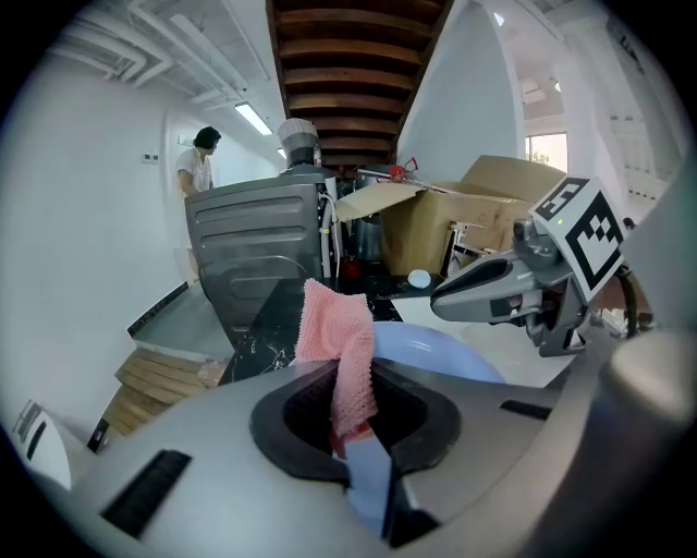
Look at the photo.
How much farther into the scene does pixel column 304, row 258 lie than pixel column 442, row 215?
About 15.3cm.
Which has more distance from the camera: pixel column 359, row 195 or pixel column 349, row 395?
Pixel column 359, row 195.
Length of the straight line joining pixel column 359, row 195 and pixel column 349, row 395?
About 65.0cm.
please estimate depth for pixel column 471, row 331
About 27.2cm.
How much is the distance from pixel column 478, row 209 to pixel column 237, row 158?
About 360.7cm.
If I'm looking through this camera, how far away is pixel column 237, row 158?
About 223.5cm.
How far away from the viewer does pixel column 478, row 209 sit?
About 39.7cm.
